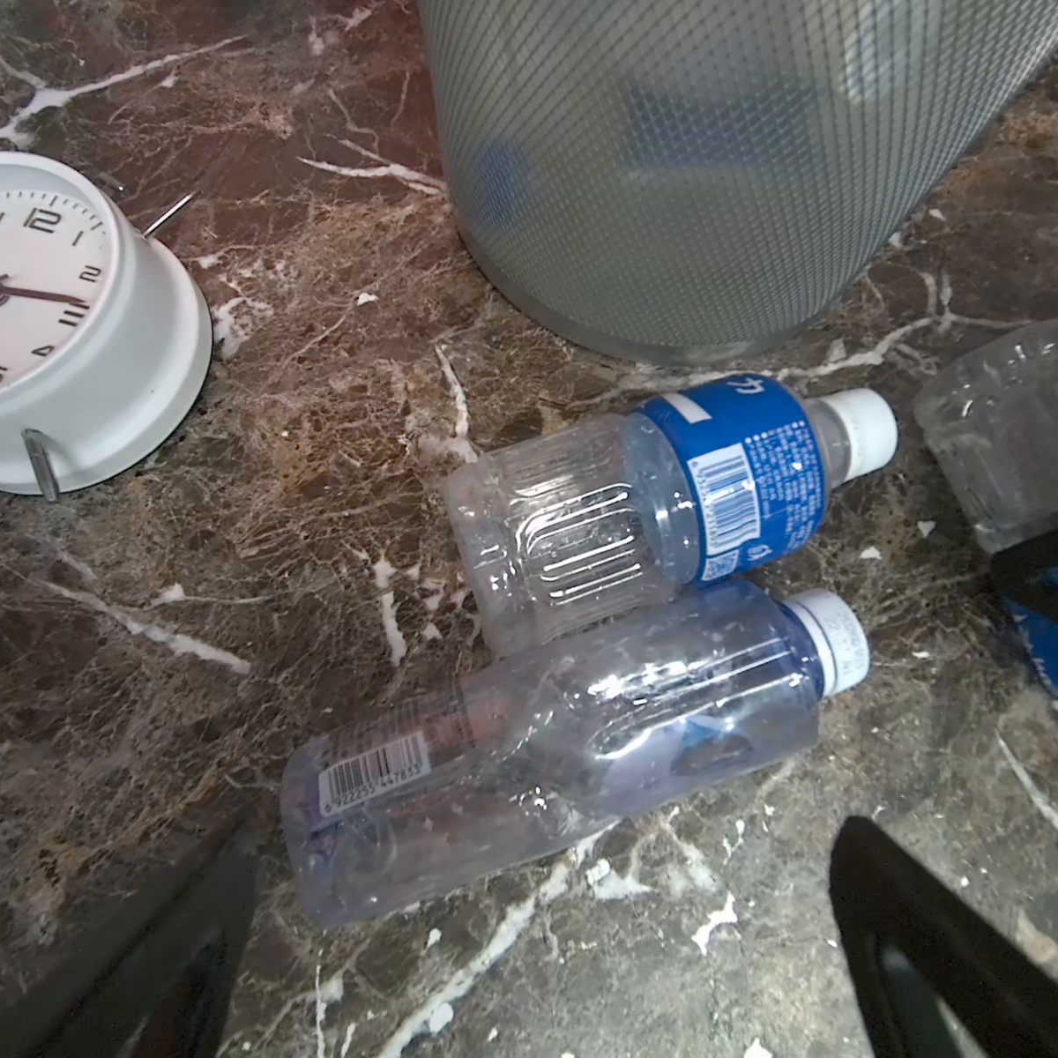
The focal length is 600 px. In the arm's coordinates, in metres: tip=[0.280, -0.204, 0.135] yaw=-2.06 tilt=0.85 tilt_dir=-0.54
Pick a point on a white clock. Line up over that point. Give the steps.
White clock: pixel (6, 321)
Where the gripper would land: (520, 815)
Gap right in the picture ≈ -0.183 m
Gap up in the picture ≈ 0.150 m
Picture right, in the arm's axes = (cos(yaw), sin(yaw)) = (cos(-2.06), sin(-2.06)) = (-0.470, -0.883)
Picture up, in the arm's axes = (-sin(yaw), cos(yaw)) = (0.883, -0.470)
Move = gap right × picture right + gap up × picture up = -0.183 × (-0.470, -0.883) + 0.150 × (0.883, -0.470) = (0.218, 0.091) m
Goal = tip + move = (0.280, -0.204) + (0.218, 0.091) = (0.498, -0.113) m
Distance to move = √(0.218² + 0.091²) = 0.236 m
Lined up to begin with (within 0.02 m)? 0.236 ≥ 0.02, so no
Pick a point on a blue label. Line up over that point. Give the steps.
Blue label: pixel (741, 435)
Where the gripper would land: (520, 815)
Gap right in the picture ≈ 0.069 m
Gap up in the picture ≈ 0.101 m
Picture right, in the arm's axes = (cos(yaw), sin(yaw)) = (cos(-2.06), sin(-2.06)) = (-0.470, -0.883)
Picture up, in the arm's axes = (-sin(yaw), cos(yaw)) = (0.883, -0.470)
Move = gap right × picture right + gap up × picture up = 0.069 × (-0.470, -0.883) + 0.101 × (0.883, -0.470) = (0.057, -0.108) m
Goal = tip + move = (0.280, -0.204) + (0.057, -0.108) = (0.337, -0.312) m
Distance to move = √(0.057² + (-0.108)²) = 0.122 m
Lined up to begin with (within 0.02 m)? 0.122 ≥ 0.02, so no
